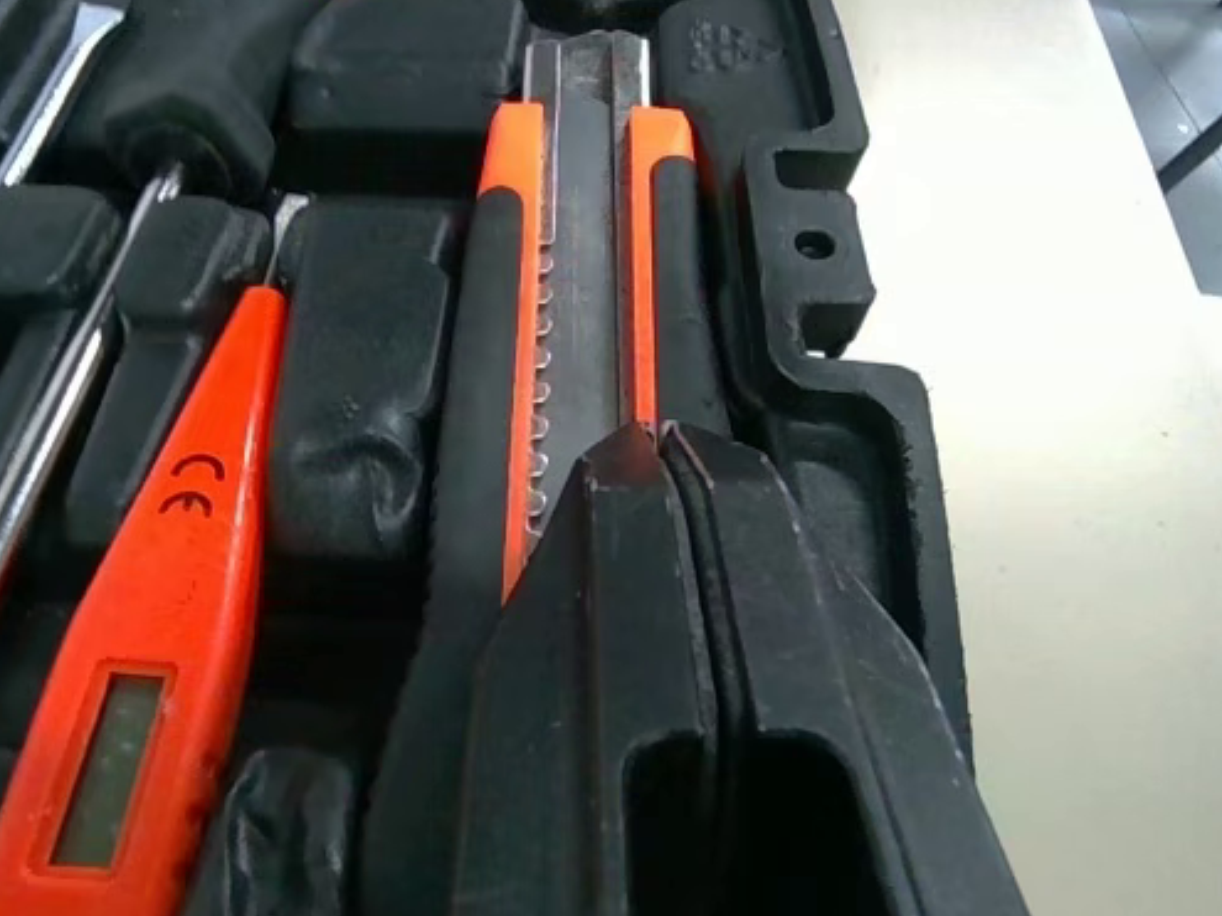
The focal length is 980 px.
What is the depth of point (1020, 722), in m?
0.099
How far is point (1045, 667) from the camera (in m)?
0.103
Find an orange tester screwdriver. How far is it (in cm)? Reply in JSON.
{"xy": [90, 860], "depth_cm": 7.5}
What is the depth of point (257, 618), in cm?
9.4
